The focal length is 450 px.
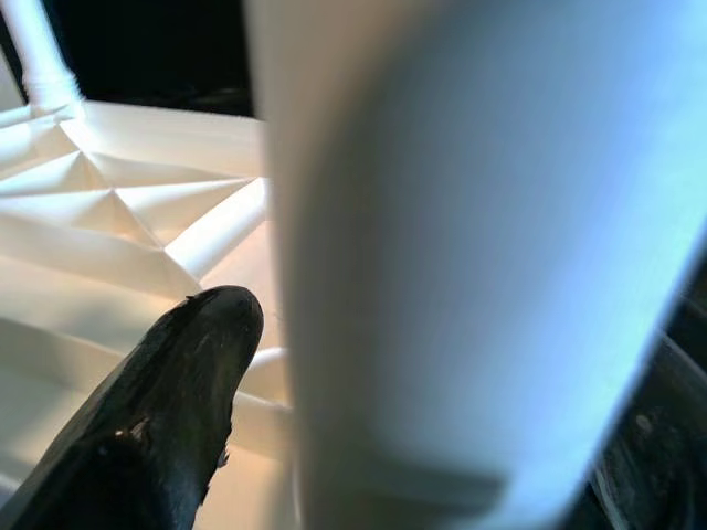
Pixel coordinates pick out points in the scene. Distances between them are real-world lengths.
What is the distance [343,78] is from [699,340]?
0.207 ft

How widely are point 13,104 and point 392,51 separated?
21.26 inches

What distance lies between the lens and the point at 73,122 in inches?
16.84

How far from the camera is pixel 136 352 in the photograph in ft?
0.223

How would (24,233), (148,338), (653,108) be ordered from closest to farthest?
(653,108)
(148,338)
(24,233)

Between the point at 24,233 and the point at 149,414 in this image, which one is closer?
the point at 149,414

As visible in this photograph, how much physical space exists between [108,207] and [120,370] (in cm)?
25.4

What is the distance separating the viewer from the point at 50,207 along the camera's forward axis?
27.4 centimetres

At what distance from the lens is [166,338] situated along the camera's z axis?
6.8 cm

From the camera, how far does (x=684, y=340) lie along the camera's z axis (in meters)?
0.061

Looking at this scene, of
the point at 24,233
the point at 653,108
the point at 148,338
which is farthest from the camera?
the point at 24,233

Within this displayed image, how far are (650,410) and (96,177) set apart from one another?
0.356 metres

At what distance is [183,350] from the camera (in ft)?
0.220

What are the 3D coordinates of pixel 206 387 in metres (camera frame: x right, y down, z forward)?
(-0.023, 0.020, 0.069)

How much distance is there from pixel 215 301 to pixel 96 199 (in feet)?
0.815

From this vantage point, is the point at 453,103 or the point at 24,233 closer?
the point at 453,103

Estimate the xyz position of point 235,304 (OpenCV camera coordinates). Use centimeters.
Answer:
(-2.2, 0.8, 8.3)

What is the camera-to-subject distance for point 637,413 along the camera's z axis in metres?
0.061

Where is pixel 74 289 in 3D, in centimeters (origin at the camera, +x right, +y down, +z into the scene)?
(-14.8, 1.5, 23.4)

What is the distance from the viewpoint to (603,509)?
6.1 centimetres

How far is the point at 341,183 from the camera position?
68 mm

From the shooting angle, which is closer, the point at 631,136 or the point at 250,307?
the point at 631,136
